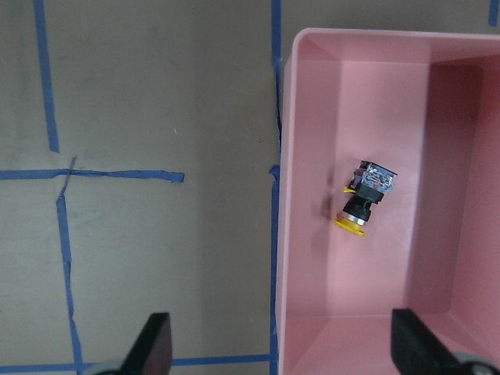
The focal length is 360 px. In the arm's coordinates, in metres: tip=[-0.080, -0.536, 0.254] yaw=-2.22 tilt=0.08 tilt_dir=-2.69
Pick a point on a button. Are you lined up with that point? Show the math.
Button: pixel (366, 200)
Going straight down, the gripper lands at: (248, 209)
Offset right in the image: about 0.124 m
Offset up in the image: about 0.011 m
Image right, in the arm's axes = (cos(yaw), sin(yaw)) = (cos(-2.22), sin(-2.22)) = (-0.605, -0.797)
Image up, in the arm's axes = (-sin(yaw), cos(yaw)) = (0.797, -0.605)
Move = offset right * image right + offset up * image up = 0.124 * (-0.605, -0.797) + 0.011 * (0.797, -0.605) = (-0.066, -0.105) m
New position = tip + move = (-0.080, -0.536) + (-0.066, -0.105) = (-0.146, -0.641) m
Length of the move = sqrt((-0.066)^2 + (-0.105)^2) = 0.124 m
Lined up (within 0.02 m)? 0.124 >= 0.02, so no
